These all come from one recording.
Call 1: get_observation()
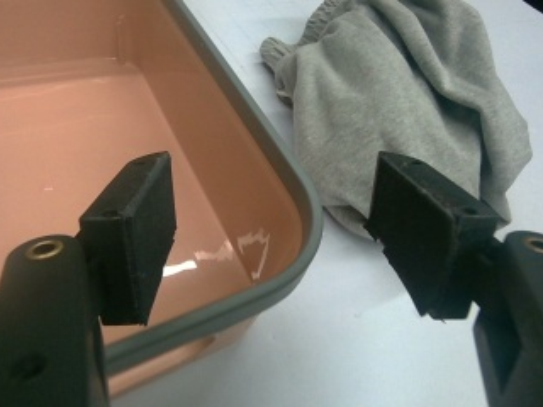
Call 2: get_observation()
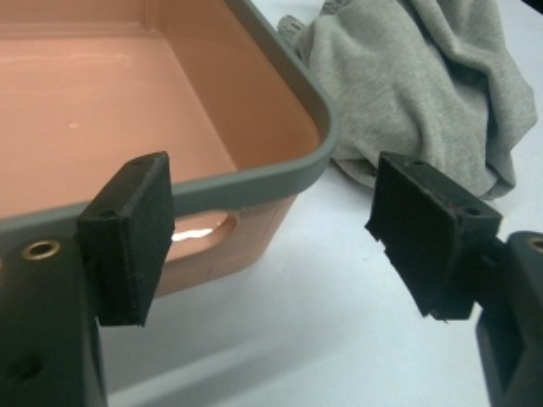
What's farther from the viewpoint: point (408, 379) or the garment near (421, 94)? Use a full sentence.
Of point (408, 379) and the garment near (421, 94), the one with the larger depth is the garment near (421, 94).
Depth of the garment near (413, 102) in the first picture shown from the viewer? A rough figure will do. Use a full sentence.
The camera sees the garment near (413, 102) in the first picture shown at a depth of 0.22 metres.
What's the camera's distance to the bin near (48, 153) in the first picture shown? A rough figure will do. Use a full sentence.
From where the picture was taken, the bin near (48, 153) in the first picture shown is about 0.23 metres away.
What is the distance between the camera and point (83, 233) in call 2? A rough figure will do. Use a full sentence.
The estimated depth of point (83, 233) in call 2 from the camera is 0.07 metres.
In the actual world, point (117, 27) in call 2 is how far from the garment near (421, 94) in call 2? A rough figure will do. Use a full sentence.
A straight line from point (117, 27) in call 2 to the garment near (421, 94) in call 2 would be 0.25 metres long.
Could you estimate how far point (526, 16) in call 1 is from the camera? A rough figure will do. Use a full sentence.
Point (526, 16) in call 1 lies at roughly 0.56 metres from the camera.
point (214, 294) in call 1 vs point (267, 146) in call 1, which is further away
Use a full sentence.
Between point (214, 294) in call 1 and point (267, 146) in call 1, the object deeper in the scene is point (214, 294) in call 1.
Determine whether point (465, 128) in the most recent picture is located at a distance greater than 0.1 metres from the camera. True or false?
true
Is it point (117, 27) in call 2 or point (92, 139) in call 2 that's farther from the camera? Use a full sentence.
When point (117, 27) in call 2 and point (92, 139) in call 2 are compared by camera distance, the farther is point (117, 27) in call 2.
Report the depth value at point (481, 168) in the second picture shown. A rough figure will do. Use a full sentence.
Relative to the camera, point (481, 168) in the second picture shown sits at a depth of 0.24 metres.
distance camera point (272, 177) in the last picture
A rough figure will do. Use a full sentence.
Relative to the camera, point (272, 177) in the last picture sits at a depth of 0.12 metres.
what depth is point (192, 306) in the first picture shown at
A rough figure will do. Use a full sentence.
The camera's distance to point (192, 306) in the first picture shown comes out to 0.19 metres.
